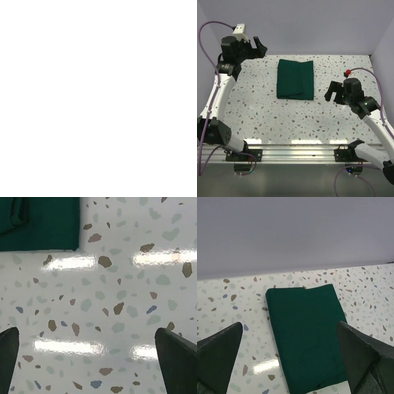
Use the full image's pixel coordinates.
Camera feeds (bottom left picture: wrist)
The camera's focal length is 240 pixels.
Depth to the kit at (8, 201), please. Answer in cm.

Roughly 36.8 centimetres.

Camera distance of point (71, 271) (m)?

Roughly 0.364 metres.

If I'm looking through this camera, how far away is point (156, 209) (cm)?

Roughly 32.7 centimetres.

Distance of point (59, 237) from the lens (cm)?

Roughly 35.7 centimetres.

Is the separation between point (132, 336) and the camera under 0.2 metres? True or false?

False.

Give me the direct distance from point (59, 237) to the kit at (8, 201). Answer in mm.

Roughly 102 millimetres.

